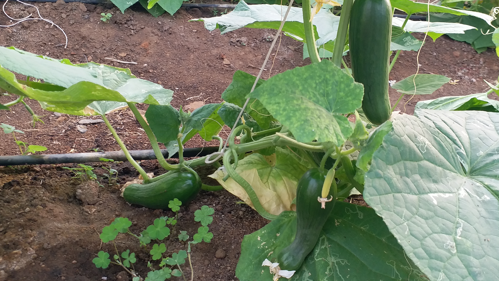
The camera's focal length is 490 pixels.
Q: Please tell me the depth of the small cucumber located at (307, 217) as seen from the camera.
A: 52.7 centimeters
Q: Give the depth of the small green weed located at (158, 249) relative to the camera.
A: 57.4 centimeters
Q: How far off is the dark green cucumber located at (372, 51) from whoever took this picture?
A: 54.1 centimeters
Q: Can you tell how far point (361, 244) is from the camera?
A: 55.6 centimeters
Q: please estimate depth for point (379, 92)
A: 56.0 centimeters
Q: Q: distance between the small cucumber located at (307, 217) and the small green weed located at (158, 249)?
A: 18.4 centimeters
Q: distance camera point (91, 217)
A: 65.0 centimeters
Q: What depth would a depth sensor at the camera report for point (349, 216)?
A: 58.0 centimeters
